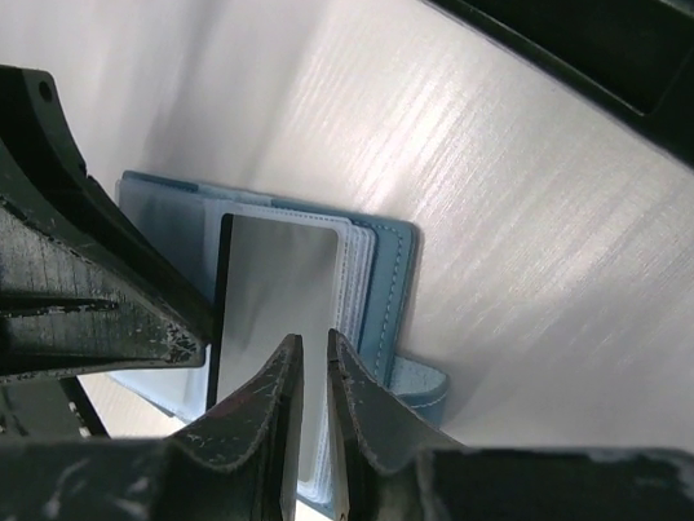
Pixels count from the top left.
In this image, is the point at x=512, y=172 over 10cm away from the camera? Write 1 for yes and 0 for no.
1
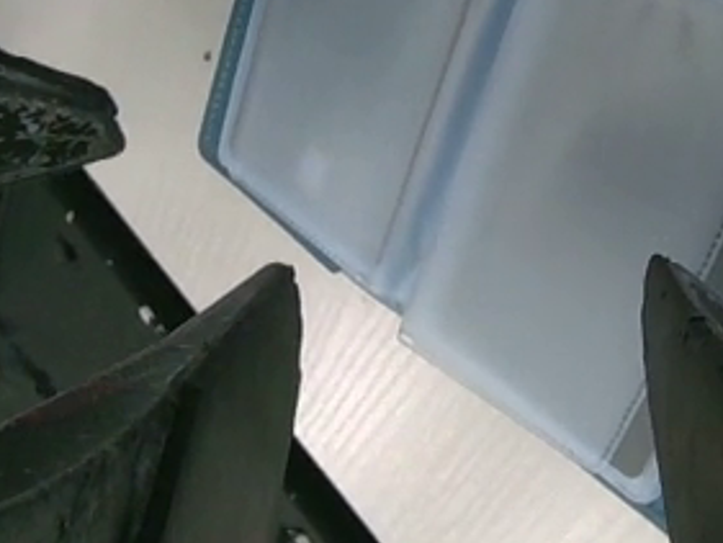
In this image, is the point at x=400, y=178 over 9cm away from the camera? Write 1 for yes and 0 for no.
1
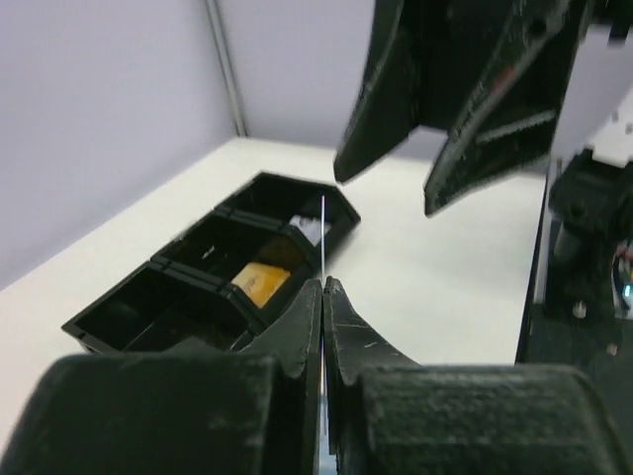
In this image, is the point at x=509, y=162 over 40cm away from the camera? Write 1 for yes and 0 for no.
0
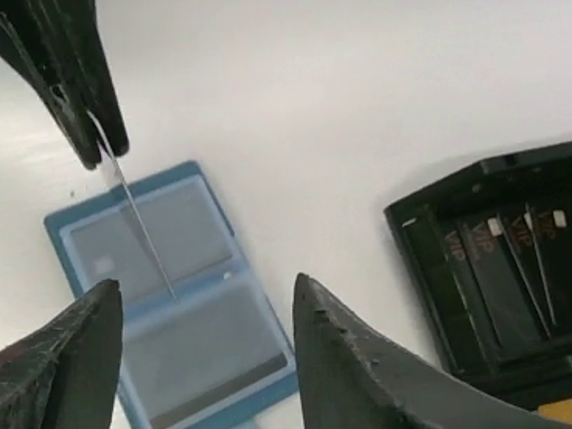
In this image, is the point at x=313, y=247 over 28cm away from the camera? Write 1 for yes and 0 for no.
1
